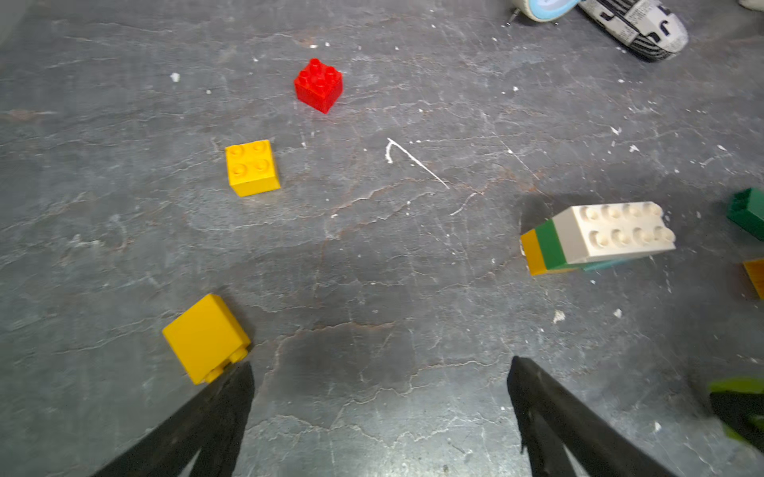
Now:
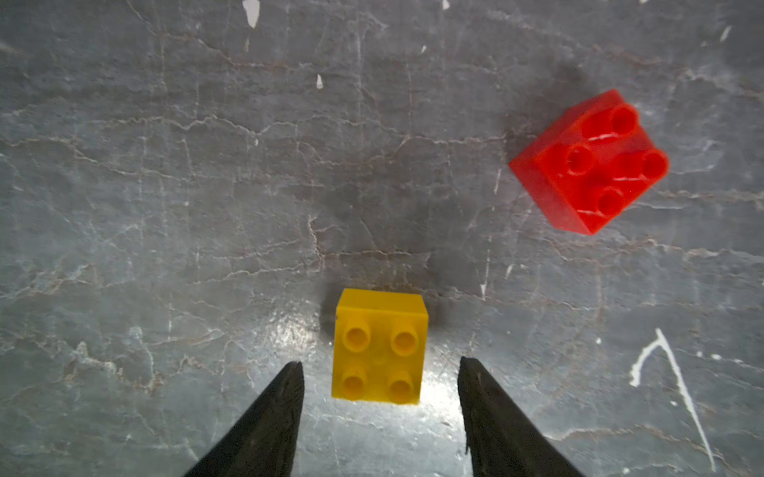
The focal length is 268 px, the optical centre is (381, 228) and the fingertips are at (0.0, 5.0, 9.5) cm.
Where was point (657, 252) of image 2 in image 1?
[372, 111]
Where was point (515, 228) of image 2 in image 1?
[309, 118]
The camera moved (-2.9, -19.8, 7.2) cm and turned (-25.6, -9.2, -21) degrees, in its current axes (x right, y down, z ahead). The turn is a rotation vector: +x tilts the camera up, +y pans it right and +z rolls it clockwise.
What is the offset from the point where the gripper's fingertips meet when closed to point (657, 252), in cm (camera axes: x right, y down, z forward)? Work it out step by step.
In image 1: (372, 111)
Lens distortion: small
With the camera's turn undone = (372, 111) rotated by (25.6, 9.2, 21) degrees = (510, -68)
Disparity in y = -68 - 252 = -320 px
Pixels from centre = -68 - 228 = -296 px
Depth = (focal length · move down - pixels from centre · move ahead) / disparity = (268 · (-19.8) - (-296) · 7.2) / (-320) = (-5306.4 - (-2131.2)) / (-320) = -3175.2 / (-320) = 9.9 cm
Right of the camera = (x - centre x) · depth / focal length = (657 - 381) · 9.9 / 268 = 10.2 cm
Down from the camera = (y - centre y) · depth / focal length = (252 - 228) · 9.9 / 268 = 0.9 cm
Offset = (right, down, depth) - fingertips = (10.2, 0.9, 9.9) - (0.0, 5.0, 9.5) = (10.2, -4.1, 0.4) cm
Between the fingers? no
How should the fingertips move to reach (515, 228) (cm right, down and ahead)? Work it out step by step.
In image 1: (309, 118)
Lens distortion: small
With the camera's turn undone = (309, 118) rotated by (25.6, 9.2, 21) degrees = (422, -81)
Disparity in y = -81 - 228 = -309 px
Pixels from centre = -81 - 228 = -309 px
Depth = (focal length · move down - pixels from centre · move ahead) / disparity = (268 · (-19.8) - (-309) · 7.2) / (-309) = (-5306.4 - (-2224.8)) / (-309) = -3081.6 / (-309) = 10.0 cm
Right of the camera = (x - centre x) · depth / focal length = (515 - 381) · 10.0 / 268 = 5.0 cm
Down from the camera = (y - centre y) · depth / focal length = (228 - 228) · 10.0 / 268 = 0.0 cm
Offset = (right, down, depth) - fingertips = (5.0, 0.0, 10.0) - (0.0, 5.0, 9.5) = (5.0, -5.0, 0.5) cm
Between the fingers? no
